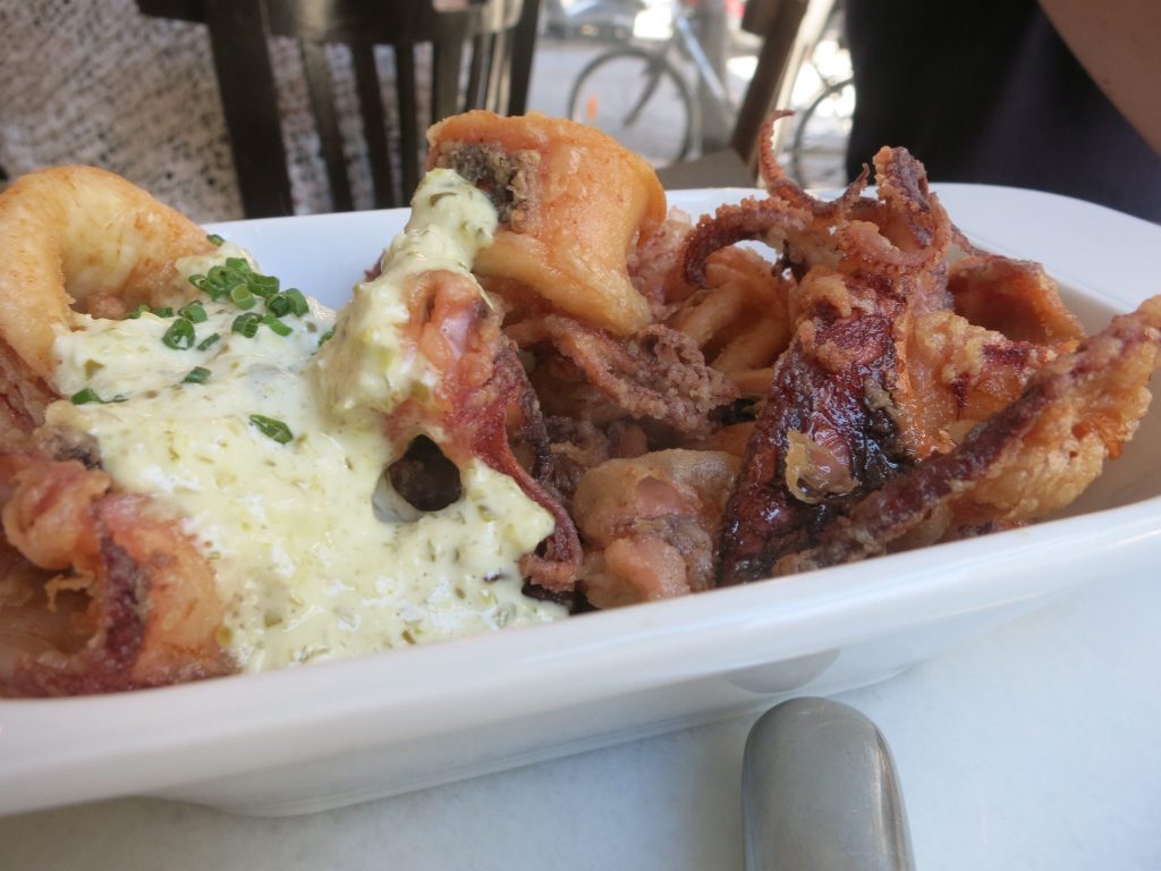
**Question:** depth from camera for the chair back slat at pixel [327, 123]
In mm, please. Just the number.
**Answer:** 1021

